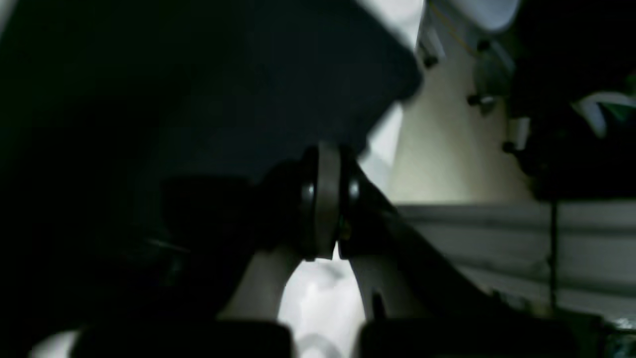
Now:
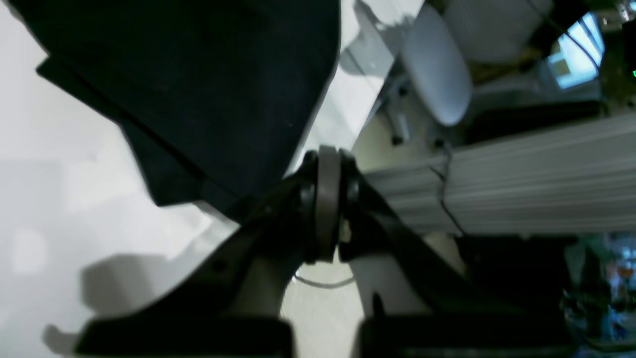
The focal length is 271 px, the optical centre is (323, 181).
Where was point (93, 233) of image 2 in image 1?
out of view
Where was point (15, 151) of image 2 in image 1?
out of view
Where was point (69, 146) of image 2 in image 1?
out of view
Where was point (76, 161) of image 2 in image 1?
out of view
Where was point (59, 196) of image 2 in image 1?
out of view
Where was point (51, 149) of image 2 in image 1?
out of view
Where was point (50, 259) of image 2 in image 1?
out of view
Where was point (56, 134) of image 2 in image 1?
out of view
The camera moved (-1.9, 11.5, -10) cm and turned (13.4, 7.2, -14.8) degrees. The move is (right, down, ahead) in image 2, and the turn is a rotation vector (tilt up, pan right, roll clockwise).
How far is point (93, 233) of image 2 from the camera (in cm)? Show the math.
Same point in image 1: out of view, so can't triangulate
Estimated depth ≈ 17.1 cm
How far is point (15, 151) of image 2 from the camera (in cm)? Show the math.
Same point in image 1: out of view, so can't triangulate
Estimated depth ≈ 15.1 cm
